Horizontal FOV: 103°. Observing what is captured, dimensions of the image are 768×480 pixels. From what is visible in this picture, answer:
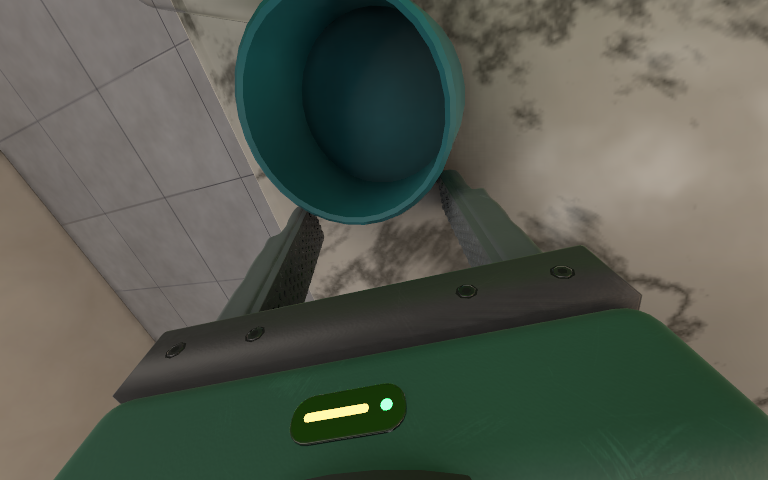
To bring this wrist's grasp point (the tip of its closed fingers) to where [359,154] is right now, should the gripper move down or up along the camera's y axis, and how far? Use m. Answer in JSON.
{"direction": "up", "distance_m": 0.031}

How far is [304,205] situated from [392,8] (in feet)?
0.335

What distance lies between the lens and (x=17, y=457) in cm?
158.9

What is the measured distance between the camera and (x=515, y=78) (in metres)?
0.149

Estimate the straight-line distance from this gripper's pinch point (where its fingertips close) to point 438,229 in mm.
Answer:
44

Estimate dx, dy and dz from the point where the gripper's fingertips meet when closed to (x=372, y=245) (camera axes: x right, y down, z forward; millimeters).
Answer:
(-5, 24, 36)

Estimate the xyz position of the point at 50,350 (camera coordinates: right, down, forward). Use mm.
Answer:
(-1894, 627, 1748)

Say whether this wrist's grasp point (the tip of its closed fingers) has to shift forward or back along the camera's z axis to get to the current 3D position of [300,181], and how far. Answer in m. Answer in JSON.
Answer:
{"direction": "back", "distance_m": 0.024}

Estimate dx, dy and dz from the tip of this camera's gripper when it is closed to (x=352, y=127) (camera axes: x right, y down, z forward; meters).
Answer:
(-0.015, -0.045, -0.006)

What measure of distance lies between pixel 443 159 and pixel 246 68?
0.090m

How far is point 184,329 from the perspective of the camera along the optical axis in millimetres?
82

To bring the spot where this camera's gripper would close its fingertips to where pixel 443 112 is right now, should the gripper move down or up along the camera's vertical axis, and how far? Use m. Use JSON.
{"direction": "up", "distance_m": 0.047}

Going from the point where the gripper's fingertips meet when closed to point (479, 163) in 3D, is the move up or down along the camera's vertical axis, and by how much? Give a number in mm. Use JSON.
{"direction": "up", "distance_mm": 23}

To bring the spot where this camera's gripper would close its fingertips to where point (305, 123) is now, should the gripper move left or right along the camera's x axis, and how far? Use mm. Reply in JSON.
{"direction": "left", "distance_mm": 43}

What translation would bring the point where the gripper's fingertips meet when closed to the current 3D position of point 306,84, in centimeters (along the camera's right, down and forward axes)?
(-4.0, -6.7, -1.1)

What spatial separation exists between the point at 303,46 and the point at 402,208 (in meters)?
0.099

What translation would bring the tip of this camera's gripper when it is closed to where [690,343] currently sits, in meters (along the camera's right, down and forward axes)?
(0.192, 0.084, 0.005)

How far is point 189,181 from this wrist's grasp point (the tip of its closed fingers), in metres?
1.529

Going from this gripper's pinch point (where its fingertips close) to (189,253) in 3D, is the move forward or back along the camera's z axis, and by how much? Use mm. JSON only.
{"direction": "forward", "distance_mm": 1473}

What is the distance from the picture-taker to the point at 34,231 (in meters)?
1.747
